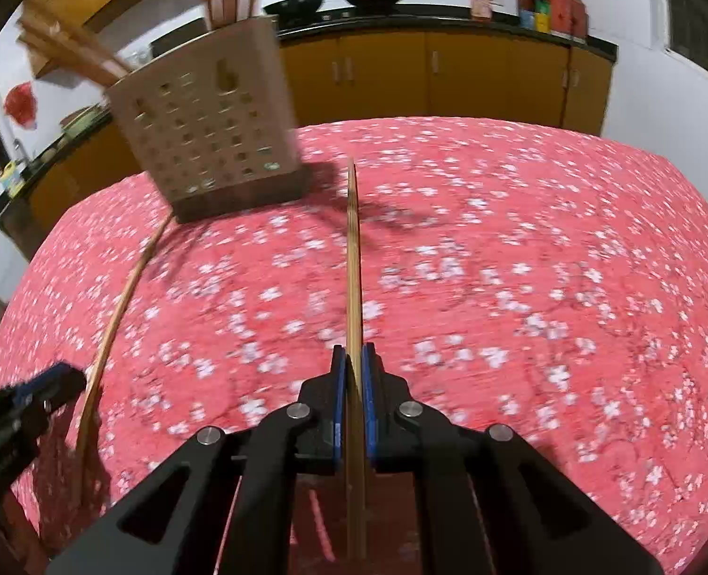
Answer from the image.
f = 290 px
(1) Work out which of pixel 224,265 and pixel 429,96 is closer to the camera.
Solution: pixel 224,265
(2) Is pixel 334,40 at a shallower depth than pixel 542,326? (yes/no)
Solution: no
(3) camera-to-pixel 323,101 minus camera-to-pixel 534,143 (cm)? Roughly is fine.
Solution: 86 cm
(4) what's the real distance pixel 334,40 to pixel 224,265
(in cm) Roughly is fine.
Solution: 123 cm
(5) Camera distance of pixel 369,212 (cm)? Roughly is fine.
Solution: 20 cm
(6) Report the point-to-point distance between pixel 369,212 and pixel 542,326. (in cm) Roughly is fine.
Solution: 13 cm
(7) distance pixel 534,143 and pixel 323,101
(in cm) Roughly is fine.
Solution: 115 cm
